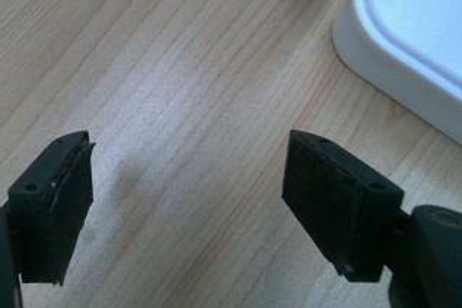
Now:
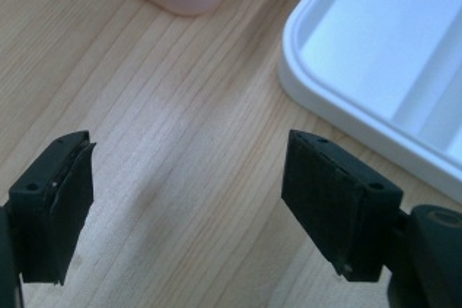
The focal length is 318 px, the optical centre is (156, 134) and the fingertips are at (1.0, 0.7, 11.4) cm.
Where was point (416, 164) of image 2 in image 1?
out of view
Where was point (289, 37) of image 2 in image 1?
out of view
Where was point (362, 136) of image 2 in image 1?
[432, 110]
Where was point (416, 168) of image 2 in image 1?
out of view
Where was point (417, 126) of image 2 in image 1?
out of view
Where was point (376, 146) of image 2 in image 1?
[447, 123]
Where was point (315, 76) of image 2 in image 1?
[387, 30]
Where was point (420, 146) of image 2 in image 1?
out of view
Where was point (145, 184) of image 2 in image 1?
[171, 153]
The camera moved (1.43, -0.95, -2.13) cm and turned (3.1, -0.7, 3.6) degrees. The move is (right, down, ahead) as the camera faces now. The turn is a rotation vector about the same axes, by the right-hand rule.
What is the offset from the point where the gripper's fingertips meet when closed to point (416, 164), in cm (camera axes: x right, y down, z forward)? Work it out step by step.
In image 1: out of view, so can't triangulate
Depth by eye: about 12.8 cm
Right of the camera = (x - centre x) * depth / focal length = (416 - 156) * 12.8 / 318 = 10.5 cm
Down from the camera = (y - centre y) * depth / focal length = (164 - 134) * 12.8 / 318 = 1.2 cm
Offset = (right, down, depth) - fingertips = (10.5, 1.2, 12.8) - (1.0, 0.7, 11.4) = (9.5, 0.5, 1.4) cm
Between the fingers? no
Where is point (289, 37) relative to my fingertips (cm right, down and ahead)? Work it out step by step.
In image 1: out of view, so can't triangulate
Depth by eye: about 13.4 cm
Right of the camera = (x - centre x) * depth / focal length = (289 - 156) * 13.4 / 318 = 5.6 cm
Down from the camera = (y - centre y) * depth / focal length = (37 - 134) * 13.4 / 318 = -4.1 cm
Offset = (right, down, depth) - fingertips = (5.6, -4.1, 13.4) - (1.0, 0.7, 11.4) = (4.6, -4.8, 2.0) cm
Between the fingers? no
